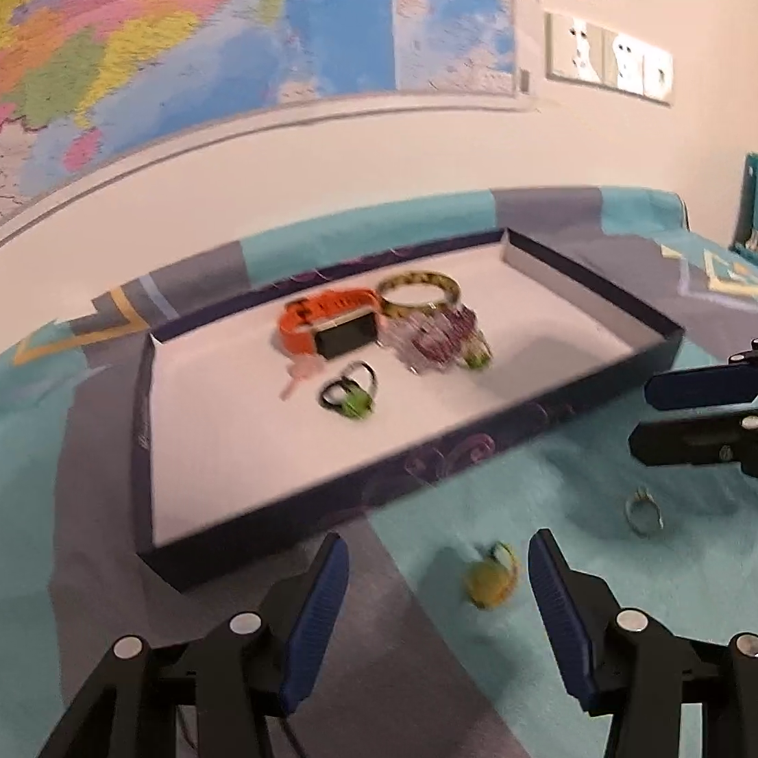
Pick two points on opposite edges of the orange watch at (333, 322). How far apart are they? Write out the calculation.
Real size: about 6.2 cm
Opposite edges: (281, 339), (380, 308)
Size in the image = sqrt((380 - 281)^2 + (339 - 308)^2) = 104 px
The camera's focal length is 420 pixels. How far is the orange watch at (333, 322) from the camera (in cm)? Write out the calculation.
Distance from the camera = focal length * real size / size in the image = 420 * 6.2 / 104 = 25.0 cm
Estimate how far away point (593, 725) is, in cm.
10.8
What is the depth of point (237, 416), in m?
0.212
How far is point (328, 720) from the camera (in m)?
0.112
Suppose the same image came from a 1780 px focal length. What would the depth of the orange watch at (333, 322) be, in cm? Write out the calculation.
Distance from the camera = focal length * real size / size in the image = 1780 * 6.2 / 104 = 106.1 cm
